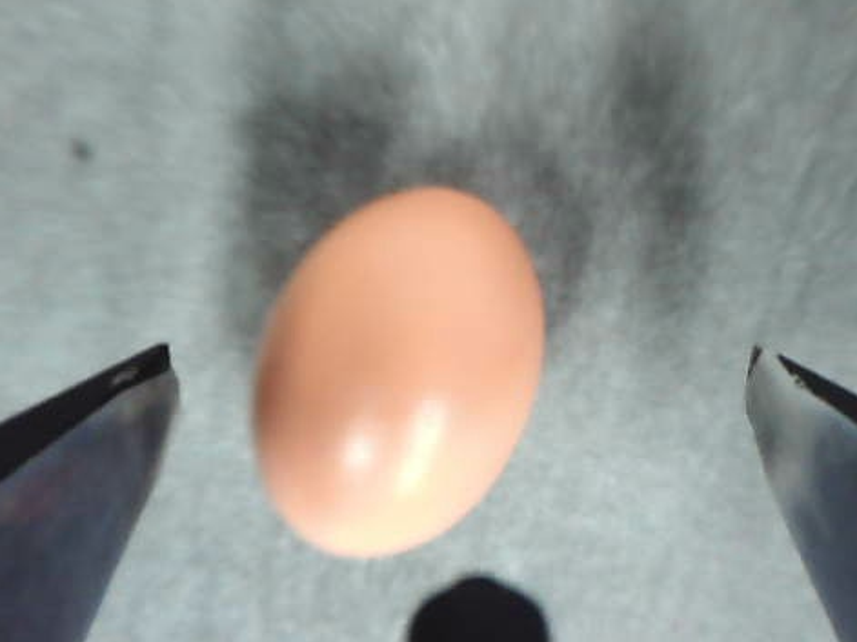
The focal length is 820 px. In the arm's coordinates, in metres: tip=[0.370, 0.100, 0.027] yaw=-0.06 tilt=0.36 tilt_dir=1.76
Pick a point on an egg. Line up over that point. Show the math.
Egg: pixel (401, 368)
Where the gripper would land: (465, 366)
Offset right in the image ≈ -0.008 m
Offset up in the image ≈ 0.004 m
Image right, in the arm's axes = (cos(yaw), sin(yaw)) = (cos(-0.06), sin(-0.06)) = (0.998, -0.060)
Image up, in the arm's axes = (-sin(yaw), cos(yaw)) = (0.060, 0.998)
Move = offset right × image right + offset up × image up = -0.008 × (0.998, -0.060) + 0.004 × (0.060, 0.998) = (-0.008, 0.004) m
Target = tip + move = (0.370, 0.100) + (-0.008, 0.004) = (0.362, 0.104) m
Distance to move = √((-0.008)² + 0.004²) = 0.009 m
Lined up before moving (within 0.02 m)? 0.009 < 0.02, so yes
